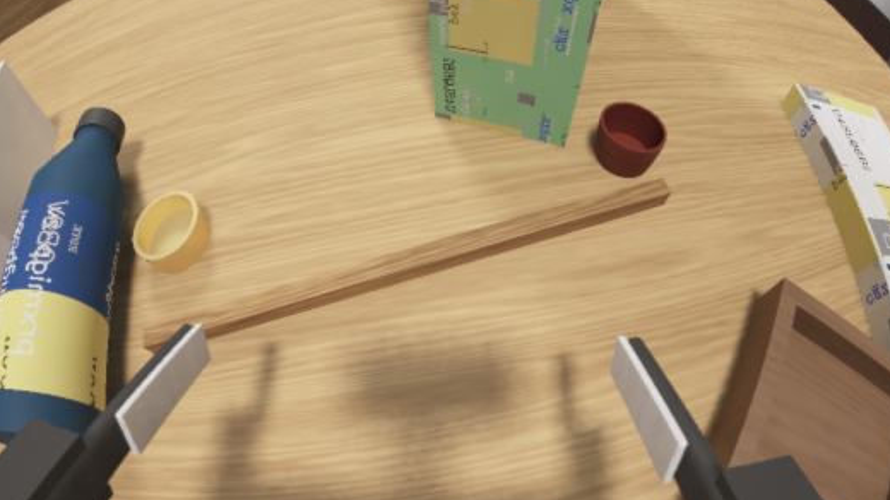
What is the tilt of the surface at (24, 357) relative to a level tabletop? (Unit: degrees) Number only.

31

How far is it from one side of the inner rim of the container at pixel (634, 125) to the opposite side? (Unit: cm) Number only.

2.9

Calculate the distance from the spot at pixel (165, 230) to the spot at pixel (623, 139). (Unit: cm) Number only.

22.5

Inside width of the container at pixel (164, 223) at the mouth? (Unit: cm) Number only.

3.2

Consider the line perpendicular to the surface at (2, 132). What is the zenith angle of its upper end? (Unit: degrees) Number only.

90

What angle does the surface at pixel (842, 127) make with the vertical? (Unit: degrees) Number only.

90

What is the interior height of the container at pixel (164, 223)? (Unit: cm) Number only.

1.2

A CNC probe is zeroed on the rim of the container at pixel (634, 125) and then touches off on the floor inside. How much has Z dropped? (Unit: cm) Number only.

1.8

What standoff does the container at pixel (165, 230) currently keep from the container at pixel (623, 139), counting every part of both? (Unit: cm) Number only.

18.0

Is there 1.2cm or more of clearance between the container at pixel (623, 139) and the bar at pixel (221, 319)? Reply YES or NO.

NO

